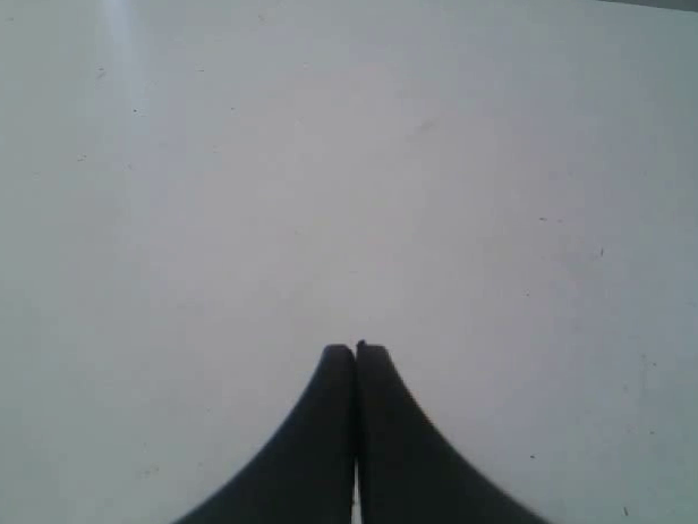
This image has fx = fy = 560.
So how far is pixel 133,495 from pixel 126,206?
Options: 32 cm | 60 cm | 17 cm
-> 17 cm
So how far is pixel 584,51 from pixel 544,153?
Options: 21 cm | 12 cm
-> 21 cm
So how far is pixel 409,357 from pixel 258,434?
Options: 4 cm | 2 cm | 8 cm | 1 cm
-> 8 cm
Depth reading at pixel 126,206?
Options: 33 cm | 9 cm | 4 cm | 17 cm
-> 33 cm
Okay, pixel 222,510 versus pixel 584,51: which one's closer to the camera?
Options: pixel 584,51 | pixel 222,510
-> pixel 222,510
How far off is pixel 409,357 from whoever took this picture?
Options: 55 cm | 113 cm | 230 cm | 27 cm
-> 27 cm
